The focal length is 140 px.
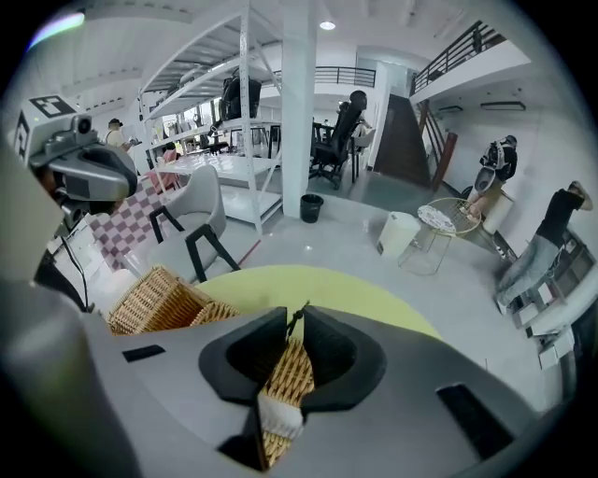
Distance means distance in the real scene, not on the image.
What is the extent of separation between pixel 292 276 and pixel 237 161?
1.558 m

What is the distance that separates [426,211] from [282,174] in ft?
4.807

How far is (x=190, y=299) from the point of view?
0.523ft

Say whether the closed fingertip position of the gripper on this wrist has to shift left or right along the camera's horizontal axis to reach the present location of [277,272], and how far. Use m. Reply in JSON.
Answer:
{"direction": "left", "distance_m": 0.032}

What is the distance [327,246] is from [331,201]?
533 millimetres

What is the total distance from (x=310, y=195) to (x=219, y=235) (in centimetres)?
119.2

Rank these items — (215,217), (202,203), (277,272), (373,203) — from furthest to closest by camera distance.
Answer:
(373,203) > (202,203) > (215,217) > (277,272)

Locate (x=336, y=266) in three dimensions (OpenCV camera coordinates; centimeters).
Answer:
(35.3, 26.4, 120.4)

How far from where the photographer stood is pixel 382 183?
2038mm

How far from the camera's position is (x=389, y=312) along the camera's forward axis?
210 millimetres

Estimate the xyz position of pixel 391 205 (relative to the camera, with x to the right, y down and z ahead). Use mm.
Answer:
(1133, -367, 1477)

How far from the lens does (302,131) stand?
1.091 metres

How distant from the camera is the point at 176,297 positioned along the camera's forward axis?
0.463ft

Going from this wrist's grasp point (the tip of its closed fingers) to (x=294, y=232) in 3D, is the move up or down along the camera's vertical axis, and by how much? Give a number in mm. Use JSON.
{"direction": "up", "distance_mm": 93}

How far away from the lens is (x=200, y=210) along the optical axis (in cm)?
76.0

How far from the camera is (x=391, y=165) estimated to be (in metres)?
2.618

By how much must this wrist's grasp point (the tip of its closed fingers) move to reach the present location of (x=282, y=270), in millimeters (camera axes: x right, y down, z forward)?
(-21, 14, 168)

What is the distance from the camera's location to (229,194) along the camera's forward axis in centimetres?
180.4

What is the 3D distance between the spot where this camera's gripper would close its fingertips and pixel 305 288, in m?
0.152

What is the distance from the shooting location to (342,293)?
24.4 cm

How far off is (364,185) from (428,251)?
1.218m

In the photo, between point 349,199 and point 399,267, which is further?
point 349,199

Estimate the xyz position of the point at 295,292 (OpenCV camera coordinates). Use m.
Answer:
(-0.002, 0.101, 0.243)

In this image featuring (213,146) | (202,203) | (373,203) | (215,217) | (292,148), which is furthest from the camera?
(213,146)

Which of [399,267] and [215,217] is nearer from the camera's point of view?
[215,217]

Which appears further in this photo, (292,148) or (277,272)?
(292,148)

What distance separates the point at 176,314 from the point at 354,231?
1642 mm
